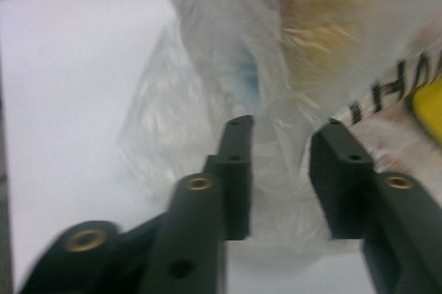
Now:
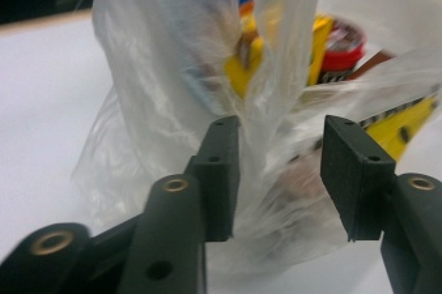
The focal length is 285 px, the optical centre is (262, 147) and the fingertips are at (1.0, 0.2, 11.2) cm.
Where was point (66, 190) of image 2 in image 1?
[111, 150]
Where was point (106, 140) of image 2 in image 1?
[154, 103]
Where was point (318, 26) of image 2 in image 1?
out of view
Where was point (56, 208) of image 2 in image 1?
[102, 168]
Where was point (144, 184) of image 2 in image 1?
[193, 154]
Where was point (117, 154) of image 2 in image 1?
[165, 120]
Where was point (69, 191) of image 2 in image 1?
[116, 152]
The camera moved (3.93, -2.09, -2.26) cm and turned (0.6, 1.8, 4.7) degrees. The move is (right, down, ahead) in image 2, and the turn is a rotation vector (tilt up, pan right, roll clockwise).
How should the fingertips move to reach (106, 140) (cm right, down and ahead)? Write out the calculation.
Match in image 1: (154, 103)
Lens distortion: small
With the camera's turn undone = (154, 103) rotated by (-0.6, -1.8, -4.7) degrees = (141, 115)
Parallax in x = 141 − 106 = 35 px
Pixels from centre = 141 − 262 = -121 px
Depth = (focal length × move right − pixels from centre × move ahead) / parallax = (285 × 3.93 − (-121) × (-2.26)) / 35 = (1120.05 − 273.46) / 35 = 846.59 / 35 = 24.2 cm
Right of the camera ≈ -13.4 cm
Down from the camera ≈ -0.6 cm
From the fingertips = (right, down, depth) − fingertips = (-13.4, -0.6, 24.2) − (1.0, 0.2, 11.2) = (-14.4, -0.8, 13.0) cm
Is that point where the fingertips would close? no
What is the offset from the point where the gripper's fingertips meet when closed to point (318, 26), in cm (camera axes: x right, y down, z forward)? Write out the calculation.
Match in image 1: out of view, so can't triangulate
Estimated depth ≈ 18.2 cm
Right of the camera = (x − centre x) × depth / focal length = (318 − 262) × 18.2 / 285 = 3.6 cm
Down from the camera = (y − centre y) × depth / focal length = (26 − 147) × 18.2 / 285 = -7.7 cm
From the fingertips = (right, down, depth) − fingertips = (3.6, -7.7, 18.2) − (1.0, 0.2, 11.2) = (2.6, -7.9, 7.0) cm
Is that point where the fingertips would close? no
